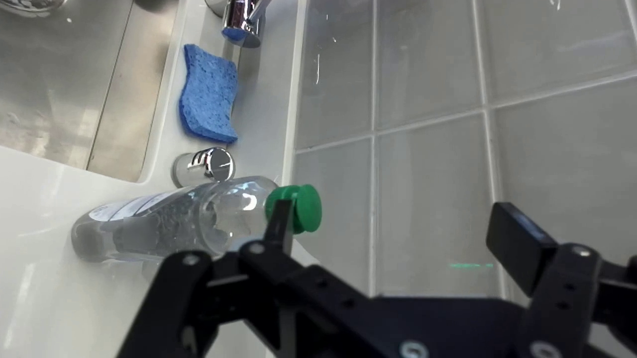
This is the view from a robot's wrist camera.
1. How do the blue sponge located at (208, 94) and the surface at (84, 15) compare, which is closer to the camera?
It looks like the blue sponge located at (208, 94) is nearer.
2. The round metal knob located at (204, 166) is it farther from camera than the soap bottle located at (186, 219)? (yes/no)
Yes
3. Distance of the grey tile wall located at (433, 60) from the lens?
The camera is 34.3 centimeters from the grey tile wall located at (433, 60).
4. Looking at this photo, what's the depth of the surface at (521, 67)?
Estimated at 29.4 centimeters.
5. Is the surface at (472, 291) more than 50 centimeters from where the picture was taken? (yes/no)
No
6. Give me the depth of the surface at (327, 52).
Somewhere near 42.5 centimeters.
